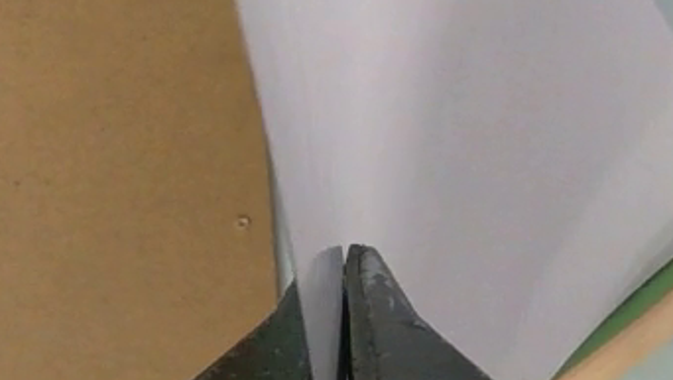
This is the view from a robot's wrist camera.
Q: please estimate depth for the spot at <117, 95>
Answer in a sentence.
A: The estimated depth of the spot at <117, 95> from the camera is 11.6 in.
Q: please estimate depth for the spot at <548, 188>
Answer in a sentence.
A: The estimated depth of the spot at <548, 188> from the camera is 12.5 in.
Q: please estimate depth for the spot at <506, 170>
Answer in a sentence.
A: The estimated depth of the spot at <506, 170> from the camera is 12.4 in.
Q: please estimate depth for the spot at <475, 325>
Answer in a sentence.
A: The estimated depth of the spot at <475, 325> from the camera is 12.7 in.
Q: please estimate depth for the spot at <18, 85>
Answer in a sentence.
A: The estimated depth of the spot at <18, 85> from the camera is 11.5 in.
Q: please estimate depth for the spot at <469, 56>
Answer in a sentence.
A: The estimated depth of the spot at <469, 56> from the camera is 12.1 in.
